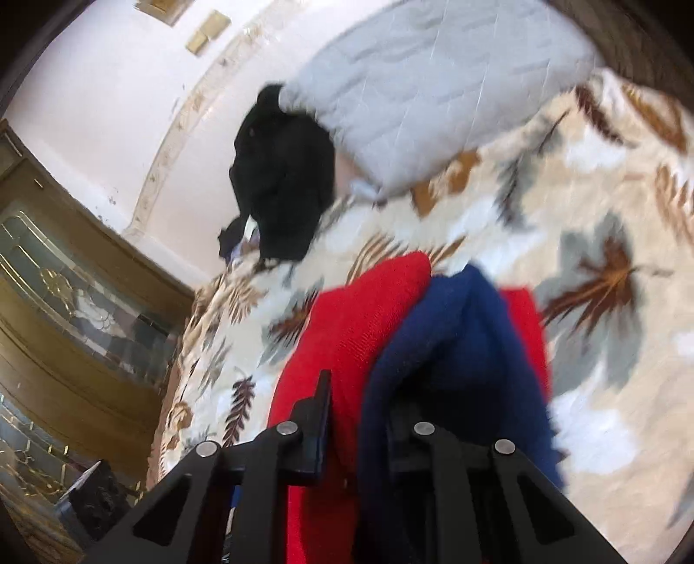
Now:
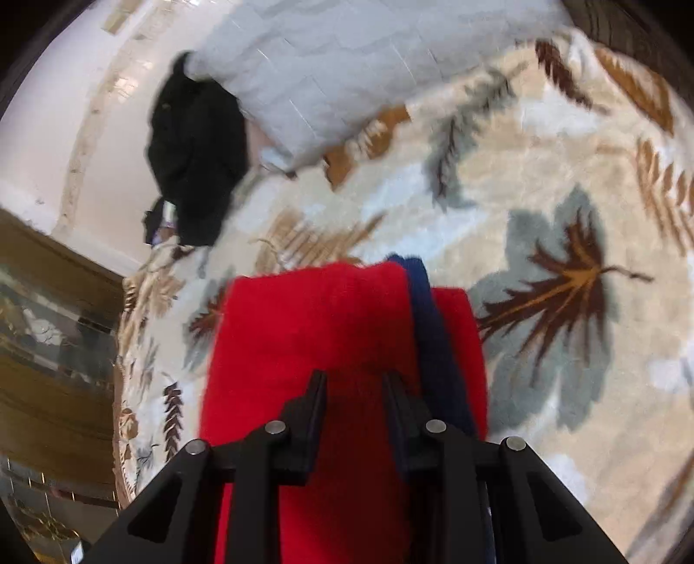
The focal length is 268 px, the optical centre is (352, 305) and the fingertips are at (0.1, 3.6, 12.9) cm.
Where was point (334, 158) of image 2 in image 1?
[420, 191]
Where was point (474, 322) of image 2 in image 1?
[537, 314]
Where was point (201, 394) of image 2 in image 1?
[275, 388]
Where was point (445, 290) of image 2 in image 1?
[515, 291]
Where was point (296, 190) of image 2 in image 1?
[386, 216]
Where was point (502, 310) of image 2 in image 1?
[558, 303]
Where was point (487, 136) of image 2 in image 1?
[543, 174]
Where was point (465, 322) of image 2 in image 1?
[530, 314]
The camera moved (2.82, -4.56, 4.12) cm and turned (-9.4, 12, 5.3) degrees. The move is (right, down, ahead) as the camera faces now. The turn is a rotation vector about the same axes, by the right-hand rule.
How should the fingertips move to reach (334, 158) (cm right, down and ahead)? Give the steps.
In image 1: (420, 191)
Lens distortion: too large to triangulate
Depth by eye ≈ 28.3 cm
Right of the camera ≈ -2.1 cm
Down from the camera ≈ -17.5 cm
From the fingertips = (right, down, depth) - fingertips = (-2.1, -17.5, 28.3) - (0.1, 3.6, 12.9) = (-2.2, -21.1, 15.4) cm
Is that point where the fingertips would close? no
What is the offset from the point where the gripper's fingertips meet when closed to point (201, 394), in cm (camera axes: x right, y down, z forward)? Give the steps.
In image 1: (275, 388)
Lens distortion: too large to triangulate
Depth by eye ≈ 27.4 cm
Right of the camera ≈ -18.2 cm
Down from the camera ≈ 10.8 cm
From the fingertips = (right, down, depth) - fingertips = (-18.2, 10.8, 27.4) - (0.1, 3.6, 12.9) = (-18.3, 7.2, 14.5) cm
Is that point where the fingertips would close? no
